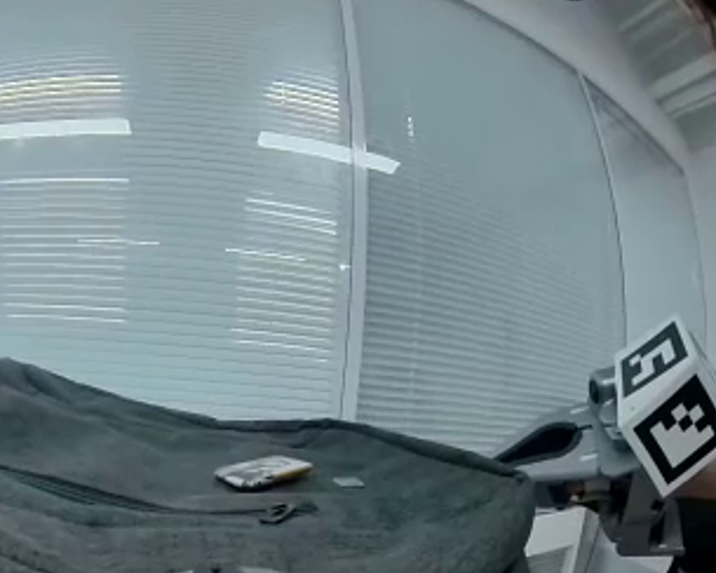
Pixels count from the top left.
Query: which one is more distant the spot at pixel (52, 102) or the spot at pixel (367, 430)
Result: The spot at pixel (52, 102)
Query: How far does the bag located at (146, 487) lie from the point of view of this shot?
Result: About 140 mm
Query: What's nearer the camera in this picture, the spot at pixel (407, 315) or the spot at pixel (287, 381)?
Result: The spot at pixel (287, 381)
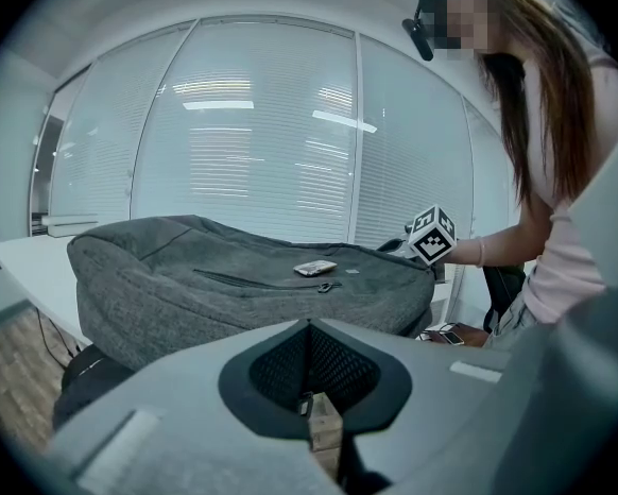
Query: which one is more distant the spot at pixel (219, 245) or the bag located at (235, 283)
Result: The spot at pixel (219, 245)
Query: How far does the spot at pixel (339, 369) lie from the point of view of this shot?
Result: About 77 mm
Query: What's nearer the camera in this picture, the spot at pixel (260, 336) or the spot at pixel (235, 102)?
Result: The spot at pixel (260, 336)
